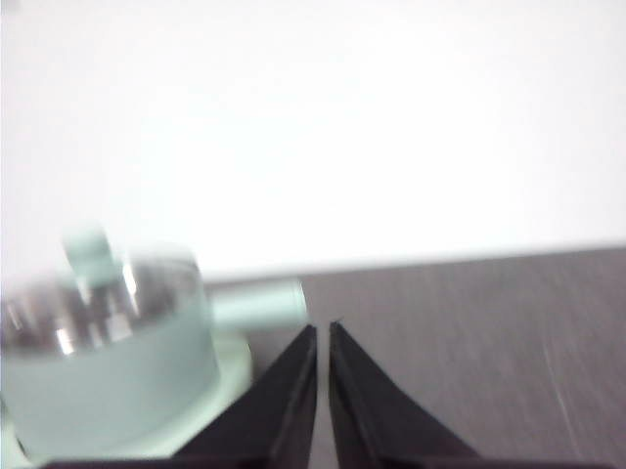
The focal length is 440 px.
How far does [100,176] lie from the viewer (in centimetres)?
75.6

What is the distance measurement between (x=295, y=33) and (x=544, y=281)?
507 millimetres

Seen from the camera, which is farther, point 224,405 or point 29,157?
point 29,157

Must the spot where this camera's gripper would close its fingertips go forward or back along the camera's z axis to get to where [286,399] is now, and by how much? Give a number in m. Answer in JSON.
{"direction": "back", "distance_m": 0.041}

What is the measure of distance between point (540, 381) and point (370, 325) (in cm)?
20.0

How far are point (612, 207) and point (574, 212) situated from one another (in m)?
0.056

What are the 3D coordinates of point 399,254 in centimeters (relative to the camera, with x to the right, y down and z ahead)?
(13.3, 3.7, 74.5)

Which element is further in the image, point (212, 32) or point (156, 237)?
point (156, 237)

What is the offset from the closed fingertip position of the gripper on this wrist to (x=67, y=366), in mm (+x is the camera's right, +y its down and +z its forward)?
(-161, 55, 157)

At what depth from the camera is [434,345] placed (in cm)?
48.6

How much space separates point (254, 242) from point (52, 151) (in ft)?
1.225

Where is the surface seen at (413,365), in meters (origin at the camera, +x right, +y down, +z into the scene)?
(0.095, 0.136, 0.452)

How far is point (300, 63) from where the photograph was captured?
26.47 inches

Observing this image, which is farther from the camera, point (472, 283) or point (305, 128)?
point (305, 128)

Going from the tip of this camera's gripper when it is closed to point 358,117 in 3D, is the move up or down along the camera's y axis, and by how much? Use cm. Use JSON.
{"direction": "up", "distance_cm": 21.0}

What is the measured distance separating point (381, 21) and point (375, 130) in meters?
0.154

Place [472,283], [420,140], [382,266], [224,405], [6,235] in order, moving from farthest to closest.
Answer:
[6,235], [382,266], [420,140], [472,283], [224,405]

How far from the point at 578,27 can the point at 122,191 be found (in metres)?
0.751

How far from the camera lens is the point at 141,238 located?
0.787 m

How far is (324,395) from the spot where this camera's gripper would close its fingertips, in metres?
0.324

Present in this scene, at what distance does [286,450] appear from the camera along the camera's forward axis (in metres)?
0.075

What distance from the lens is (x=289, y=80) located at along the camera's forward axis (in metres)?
0.681

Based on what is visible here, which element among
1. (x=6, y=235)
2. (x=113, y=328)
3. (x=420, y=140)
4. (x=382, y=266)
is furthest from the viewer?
(x=6, y=235)

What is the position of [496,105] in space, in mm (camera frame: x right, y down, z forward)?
(263, -192, 664)

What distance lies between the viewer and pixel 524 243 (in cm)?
71.7

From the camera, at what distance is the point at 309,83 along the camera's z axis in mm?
679

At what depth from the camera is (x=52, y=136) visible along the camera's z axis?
2.436 feet
